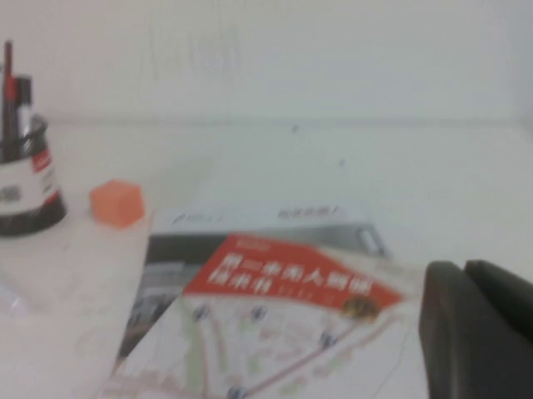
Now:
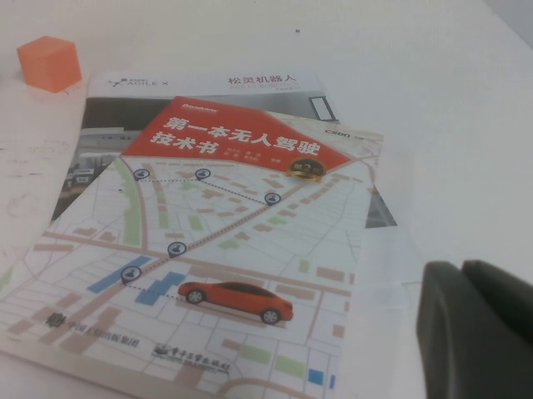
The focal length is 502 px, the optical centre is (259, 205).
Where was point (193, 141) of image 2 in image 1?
[248, 279]
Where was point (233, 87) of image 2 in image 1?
[283, 220]
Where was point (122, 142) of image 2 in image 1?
[183, 278]
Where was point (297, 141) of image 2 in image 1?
[349, 278]
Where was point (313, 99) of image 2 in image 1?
[361, 232]
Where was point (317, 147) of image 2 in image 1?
[369, 284]
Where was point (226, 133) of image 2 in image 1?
[279, 270]
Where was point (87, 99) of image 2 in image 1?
[150, 235]
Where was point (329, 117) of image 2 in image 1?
[378, 251]
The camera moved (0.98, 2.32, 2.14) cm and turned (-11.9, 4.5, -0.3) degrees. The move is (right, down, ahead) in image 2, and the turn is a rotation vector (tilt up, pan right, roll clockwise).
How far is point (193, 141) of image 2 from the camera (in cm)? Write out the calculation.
Same point in image 1: (248, 279)
Lens distortion: small
Without the rotation = (248, 279) rotated by (11.9, -4.5, 0.3) degrees = (208, 174)
Disparity in y = 174 - 141 = 33 px
Pixels from centre = 174 - 205 = -31 px
Depth = (focal length × move down - pixels from centre × move ahead) / disparity = (502 × 2.32 - (-31) × 2.14) / 33 = (1164.64 - (-66.34)) / 33 = 1230.98 / 33 = 37.3 cm
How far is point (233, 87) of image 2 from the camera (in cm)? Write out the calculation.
Same point in image 1: (283, 220)
Lens distortion: small
Without the rotation = (283, 220) rotated by (11.9, -4.5, 0.3) degrees = (244, 115)
Disparity in y = 115 - 87 = 28 px
Pixels from centre = 115 - 205 = -90 px
Depth = (focal length × move down - pixels from centre × move ahead) / disparity = (502 × 2.32 - (-90) × 2.14) / 28 = (1164.64 - (-192.6)) / 28 = 1357.24 / 28 = 48.5 cm
